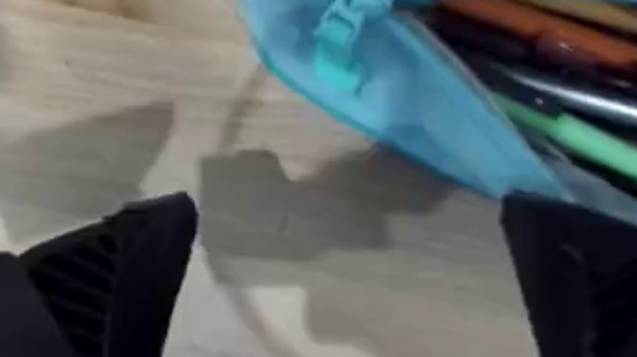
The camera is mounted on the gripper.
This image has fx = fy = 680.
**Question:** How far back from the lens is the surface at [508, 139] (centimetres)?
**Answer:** 20.5 cm.

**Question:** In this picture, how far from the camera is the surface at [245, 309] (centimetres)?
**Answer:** 30.8 cm.

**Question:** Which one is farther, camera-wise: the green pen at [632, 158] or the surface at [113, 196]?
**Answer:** The surface at [113, 196].

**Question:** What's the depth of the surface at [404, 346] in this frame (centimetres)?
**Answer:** 30.2 cm.

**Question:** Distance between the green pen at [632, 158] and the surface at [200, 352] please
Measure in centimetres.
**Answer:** 20.2 cm.

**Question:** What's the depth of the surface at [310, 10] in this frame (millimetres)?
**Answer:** 209 mm.

